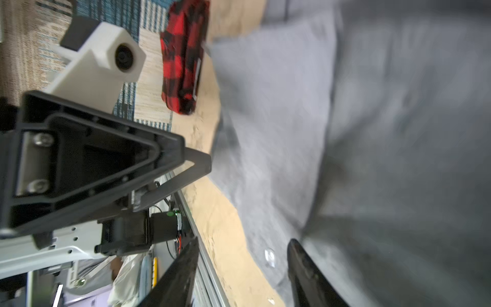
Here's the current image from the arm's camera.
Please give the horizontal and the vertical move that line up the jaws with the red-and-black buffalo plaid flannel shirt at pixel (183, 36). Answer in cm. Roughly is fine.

left: 11 and up: 12

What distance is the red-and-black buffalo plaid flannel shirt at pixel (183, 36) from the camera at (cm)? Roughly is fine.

33

